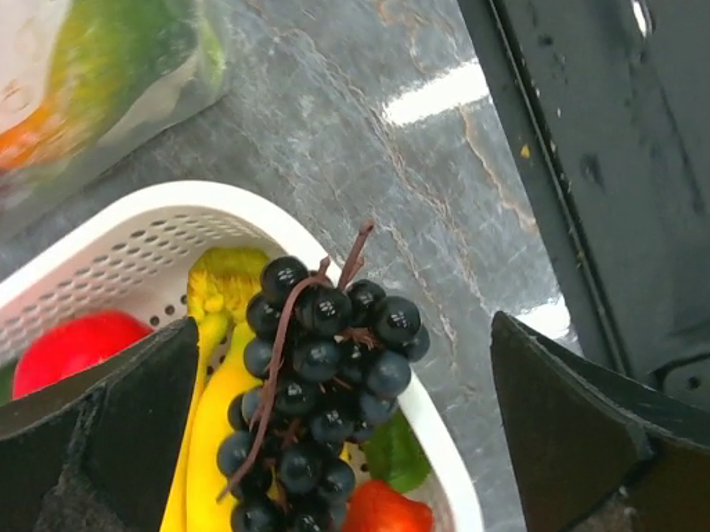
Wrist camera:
The camera depth at the spot at 277,177 is 0.31 metres.
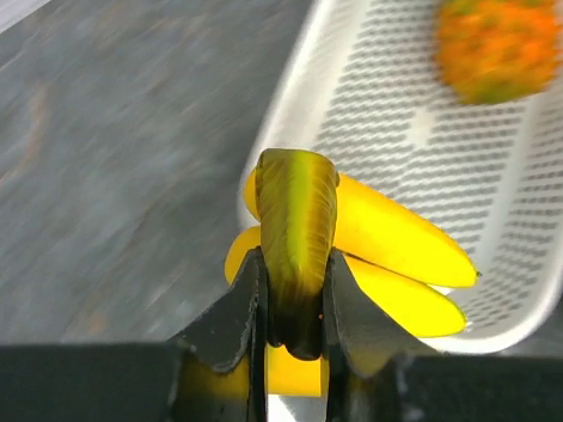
The camera depth at the spot at 381,28 is 0.44 metres.
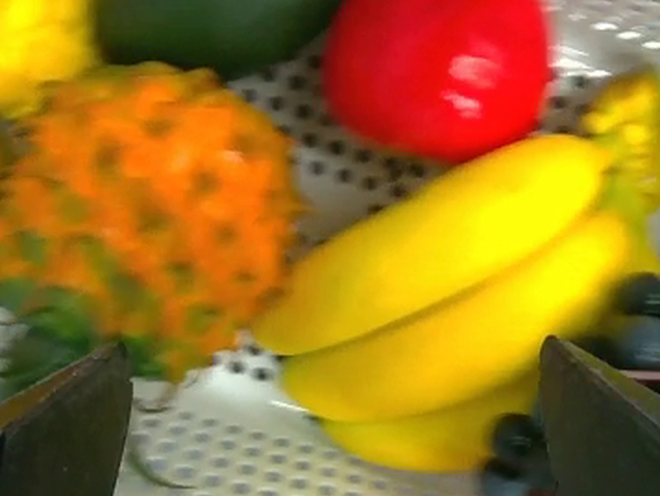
The camera depth at the spot at 261,158 is 0.24 metres.
